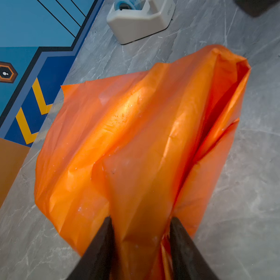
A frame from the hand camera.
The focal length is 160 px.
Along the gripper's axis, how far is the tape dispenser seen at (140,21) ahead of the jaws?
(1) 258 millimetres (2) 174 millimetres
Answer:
(1)
